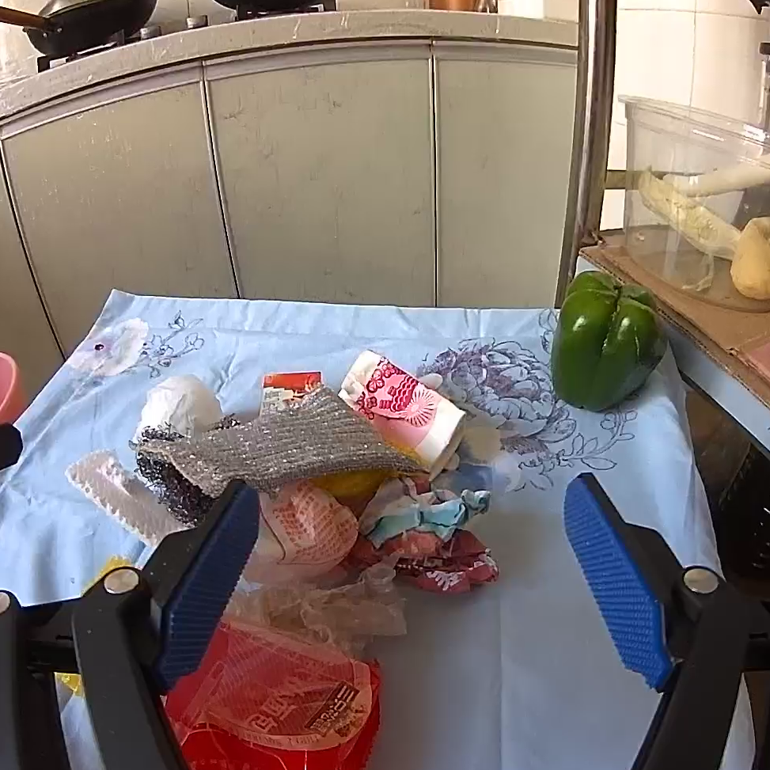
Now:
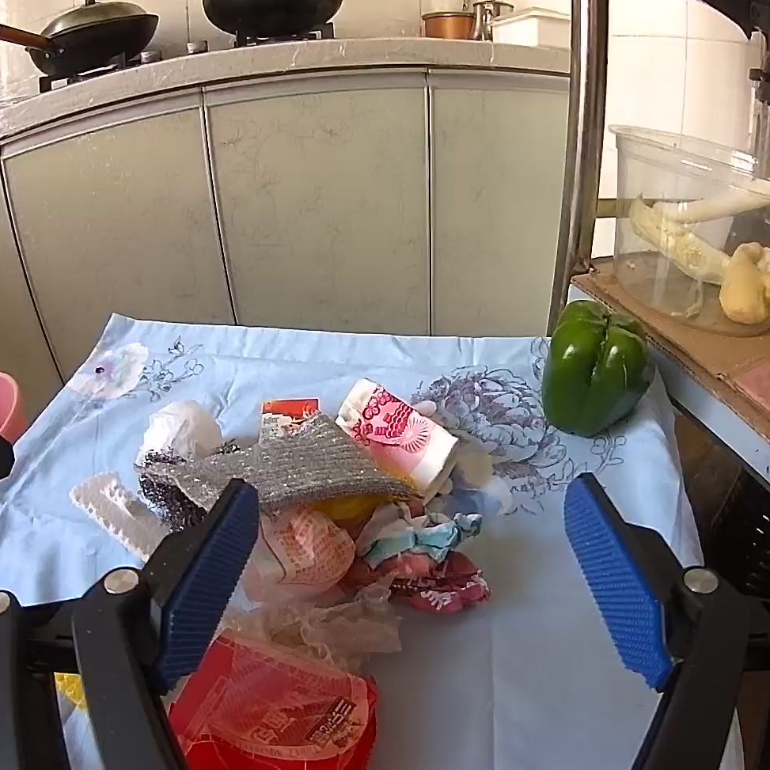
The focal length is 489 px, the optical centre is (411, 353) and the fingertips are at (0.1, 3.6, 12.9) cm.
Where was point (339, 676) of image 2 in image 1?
[341, 660]
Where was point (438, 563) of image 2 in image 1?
[445, 541]
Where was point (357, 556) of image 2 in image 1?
[360, 534]
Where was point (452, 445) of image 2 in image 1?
[458, 419]
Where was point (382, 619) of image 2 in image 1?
[386, 600]
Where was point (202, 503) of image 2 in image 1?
[198, 481]
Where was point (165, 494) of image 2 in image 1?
[162, 471]
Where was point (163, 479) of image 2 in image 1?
[159, 456]
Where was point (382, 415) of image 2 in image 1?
[387, 387]
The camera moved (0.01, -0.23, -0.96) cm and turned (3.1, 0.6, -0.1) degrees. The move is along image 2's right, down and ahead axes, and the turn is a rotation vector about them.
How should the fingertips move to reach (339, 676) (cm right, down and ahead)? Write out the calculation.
Same point in image 1: (341, 660)
Lens distortion: too large to triangulate
Estimated depth ≈ 16.4 cm
Right of the camera ≈ -2.9 cm
Down from the camera ≈ 13.0 cm
Offset = (right, down, depth) - fingertips = (-2.9, 13.0, 16.4) - (0.1, 3.6, 12.9) = (-3.0, 9.4, 3.5) cm
Between the fingers? no
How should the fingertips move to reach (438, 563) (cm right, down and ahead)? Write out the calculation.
Same point in image 1: (445, 541)
Lens distortion: small
Without the rotation = (445, 541) rotated by (-3.1, -0.6, 0.1) degrees = (440, 572)
Shift in y = 572 - 563 = 9 px, too small to triangulate
Estimated depth ≈ 22.2 cm
Right of the camera ≈ 1.3 cm
Down from the camera ≈ 10.2 cm
Offset = (right, down, depth) - fingertips = (1.3, 10.2, 22.2) - (0.1, 3.6, 12.9) = (1.2, 6.6, 9.3) cm
Between the fingers? no
